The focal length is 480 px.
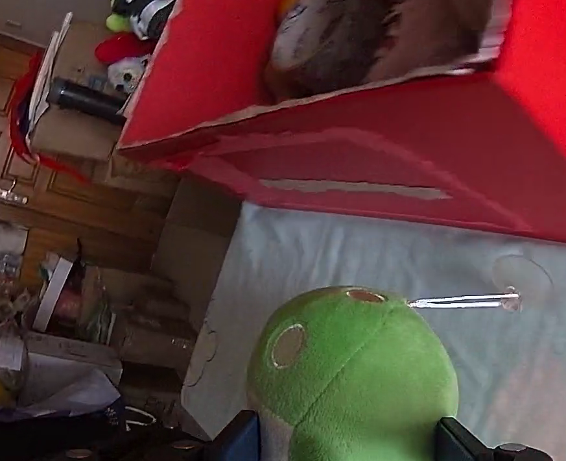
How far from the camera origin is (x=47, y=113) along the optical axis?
1.061m

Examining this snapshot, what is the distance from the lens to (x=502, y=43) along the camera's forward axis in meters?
0.090

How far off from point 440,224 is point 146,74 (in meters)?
0.214

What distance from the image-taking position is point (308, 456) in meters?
0.112

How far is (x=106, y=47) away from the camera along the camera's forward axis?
0.957 meters

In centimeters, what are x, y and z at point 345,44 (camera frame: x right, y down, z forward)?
(3.2, -10.4, 25.4)

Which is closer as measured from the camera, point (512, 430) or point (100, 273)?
point (512, 430)

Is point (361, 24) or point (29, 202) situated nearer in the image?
point (361, 24)

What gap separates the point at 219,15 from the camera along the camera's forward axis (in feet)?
1.087

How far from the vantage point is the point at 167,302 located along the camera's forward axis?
2099 mm

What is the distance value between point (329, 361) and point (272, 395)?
1.8 centimetres

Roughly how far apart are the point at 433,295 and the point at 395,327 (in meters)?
0.111

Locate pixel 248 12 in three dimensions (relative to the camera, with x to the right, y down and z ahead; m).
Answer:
(-0.030, -0.167, 0.343)

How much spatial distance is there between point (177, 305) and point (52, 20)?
136.0cm

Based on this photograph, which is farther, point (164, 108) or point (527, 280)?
point (164, 108)

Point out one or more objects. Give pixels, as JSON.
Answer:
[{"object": "clear suction cup", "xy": [518, 277]}, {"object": "red cardboard box", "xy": [444, 157]}]

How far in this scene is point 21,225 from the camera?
7.496ft

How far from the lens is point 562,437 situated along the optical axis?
15.4 centimetres
